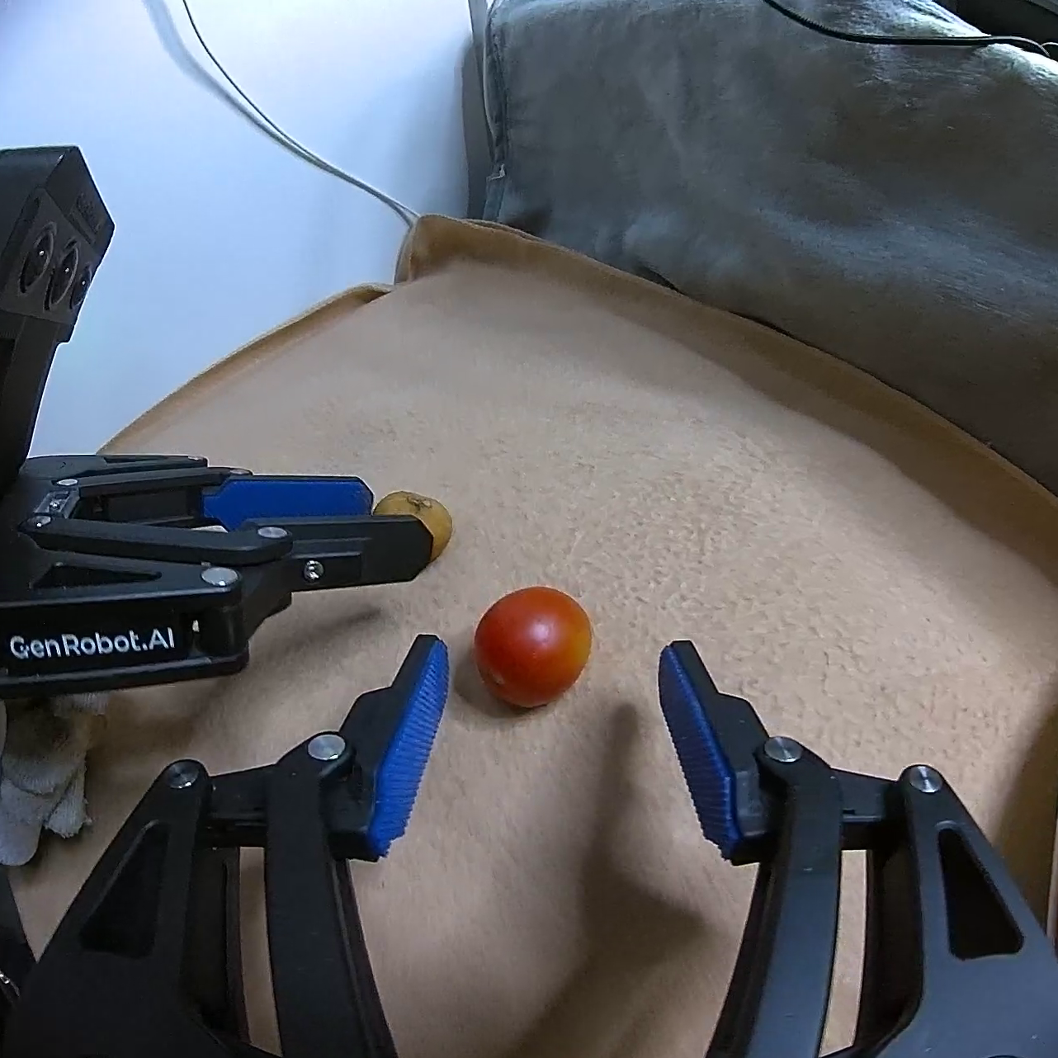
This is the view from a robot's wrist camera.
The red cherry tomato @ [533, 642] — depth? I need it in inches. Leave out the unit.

4.9

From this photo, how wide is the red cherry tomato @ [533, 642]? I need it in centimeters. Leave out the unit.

3.2

